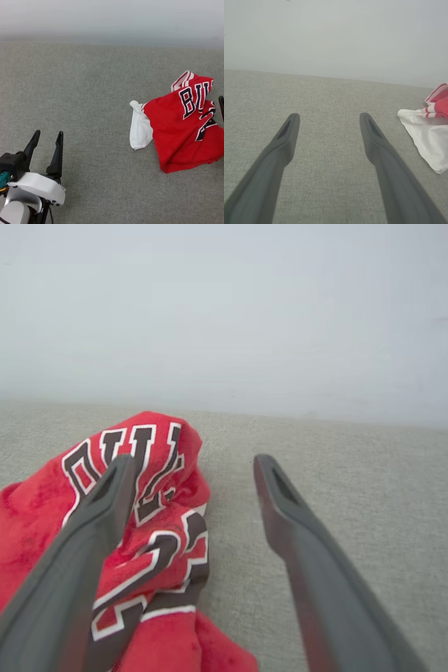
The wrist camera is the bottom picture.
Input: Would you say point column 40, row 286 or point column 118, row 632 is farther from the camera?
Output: point column 40, row 286
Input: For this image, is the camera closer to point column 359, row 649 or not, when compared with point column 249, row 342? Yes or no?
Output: yes
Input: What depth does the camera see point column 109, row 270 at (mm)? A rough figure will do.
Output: 428
